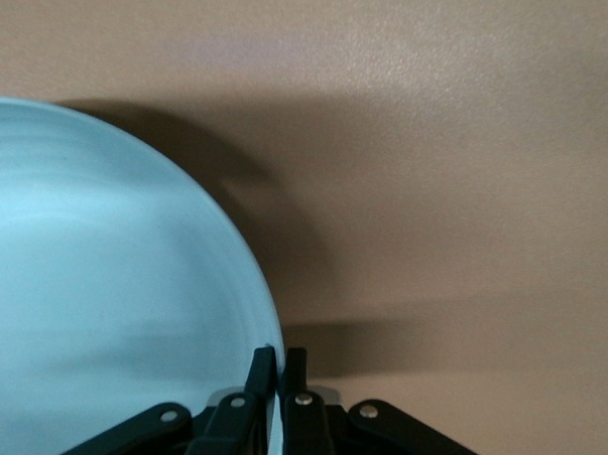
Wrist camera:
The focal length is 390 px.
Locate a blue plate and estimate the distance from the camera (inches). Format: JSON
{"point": [103, 295], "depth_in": 6.3}
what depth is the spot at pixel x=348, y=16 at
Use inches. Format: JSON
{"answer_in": 5.0}
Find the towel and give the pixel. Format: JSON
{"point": null}
